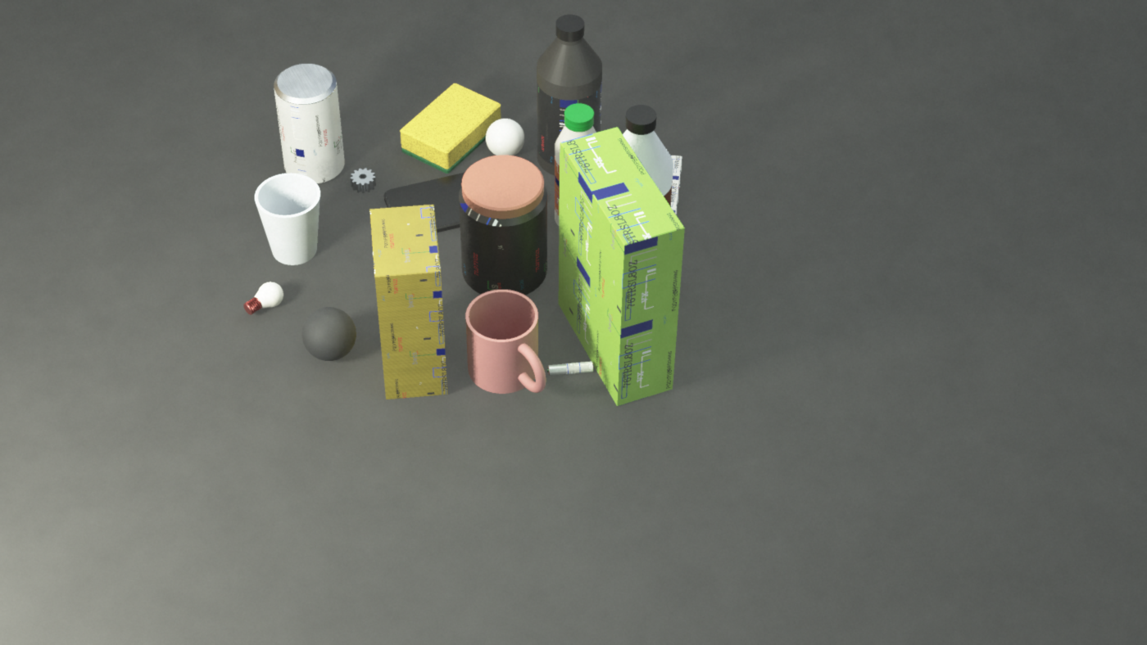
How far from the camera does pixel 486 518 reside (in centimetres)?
177.7

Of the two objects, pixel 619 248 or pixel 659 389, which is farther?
pixel 659 389

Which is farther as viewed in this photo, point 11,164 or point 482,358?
point 11,164

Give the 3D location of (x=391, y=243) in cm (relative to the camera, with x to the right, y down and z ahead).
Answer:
(-17.0, -7.4, 177.9)

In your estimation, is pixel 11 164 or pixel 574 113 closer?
pixel 574 113

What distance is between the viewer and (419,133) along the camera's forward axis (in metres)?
2.098

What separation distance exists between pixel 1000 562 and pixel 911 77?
69.6 cm

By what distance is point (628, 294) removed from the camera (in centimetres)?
176.1

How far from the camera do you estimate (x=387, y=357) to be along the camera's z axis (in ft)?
6.006

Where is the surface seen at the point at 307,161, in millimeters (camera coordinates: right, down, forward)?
(-287, -174, 2058)

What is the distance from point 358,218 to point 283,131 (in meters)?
0.122

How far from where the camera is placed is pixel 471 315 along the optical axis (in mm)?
1868

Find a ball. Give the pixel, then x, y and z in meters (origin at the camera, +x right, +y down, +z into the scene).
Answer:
[505, 137], at (-0.075, -0.202, 2.090)

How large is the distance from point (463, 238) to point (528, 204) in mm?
91

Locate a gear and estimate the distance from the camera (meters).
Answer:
(363, 180), 2.075 meters

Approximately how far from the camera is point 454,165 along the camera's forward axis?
2.104 metres

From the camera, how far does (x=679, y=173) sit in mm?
2066

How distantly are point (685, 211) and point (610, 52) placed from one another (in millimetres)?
282

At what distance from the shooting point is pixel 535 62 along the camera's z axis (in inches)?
88.06
